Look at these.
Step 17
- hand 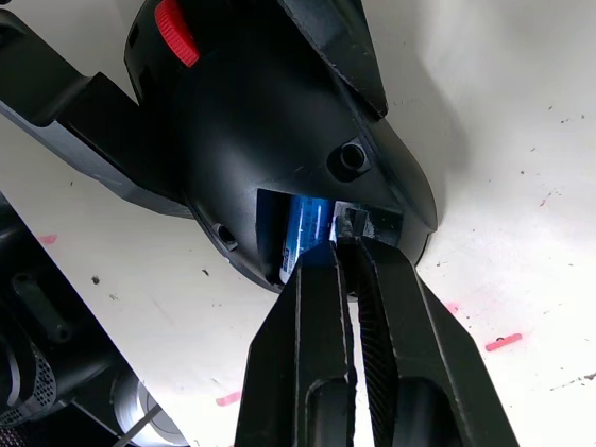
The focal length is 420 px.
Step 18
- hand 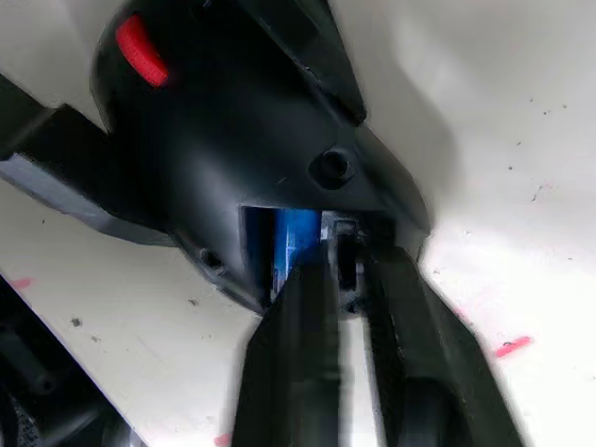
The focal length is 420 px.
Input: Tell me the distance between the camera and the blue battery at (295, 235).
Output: 10.0 cm.
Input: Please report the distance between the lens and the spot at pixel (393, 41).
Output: 10.4 cm.
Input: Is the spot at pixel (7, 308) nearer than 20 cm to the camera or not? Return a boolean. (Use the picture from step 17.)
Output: False
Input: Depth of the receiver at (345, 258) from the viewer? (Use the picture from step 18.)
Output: 10.0 cm.
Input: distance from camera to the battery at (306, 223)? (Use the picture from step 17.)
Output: 11.1 cm.
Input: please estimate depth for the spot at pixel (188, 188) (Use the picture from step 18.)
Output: 9.9 cm.
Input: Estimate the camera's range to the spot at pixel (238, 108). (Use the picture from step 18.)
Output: 9.0 cm.
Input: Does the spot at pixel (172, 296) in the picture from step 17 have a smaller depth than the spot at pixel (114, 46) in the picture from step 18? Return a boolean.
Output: False
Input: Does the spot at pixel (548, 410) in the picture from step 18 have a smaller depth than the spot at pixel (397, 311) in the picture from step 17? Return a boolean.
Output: False
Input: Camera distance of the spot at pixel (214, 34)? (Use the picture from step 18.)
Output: 9.1 cm.
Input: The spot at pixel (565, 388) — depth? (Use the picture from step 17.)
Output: 12.5 cm.
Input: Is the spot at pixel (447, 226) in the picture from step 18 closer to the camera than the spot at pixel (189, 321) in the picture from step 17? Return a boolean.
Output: True
